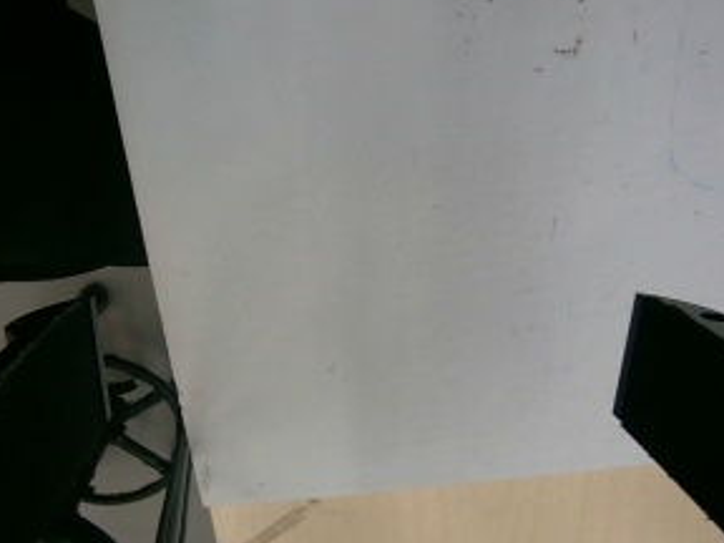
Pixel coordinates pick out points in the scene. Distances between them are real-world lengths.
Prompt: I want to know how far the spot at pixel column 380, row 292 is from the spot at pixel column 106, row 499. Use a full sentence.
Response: The direct distance between the spot at pixel column 380, row 292 and the spot at pixel column 106, row 499 works out to 89.8 centimetres.

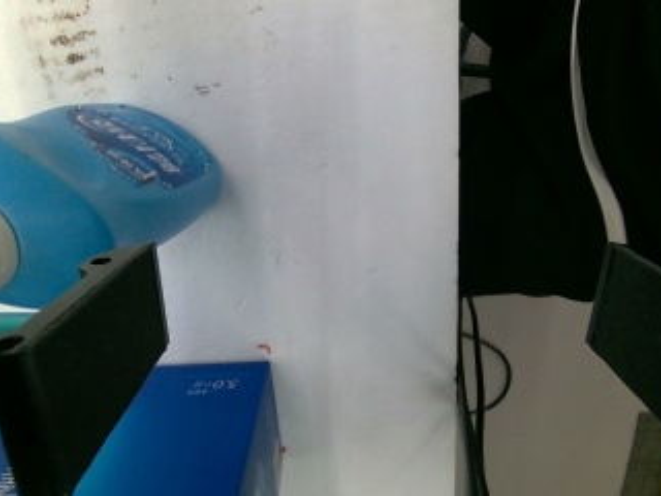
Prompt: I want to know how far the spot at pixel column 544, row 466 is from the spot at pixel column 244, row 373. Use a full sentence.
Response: The direct distance between the spot at pixel column 544, row 466 and the spot at pixel column 244, row 373 works out to 124.4 centimetres.

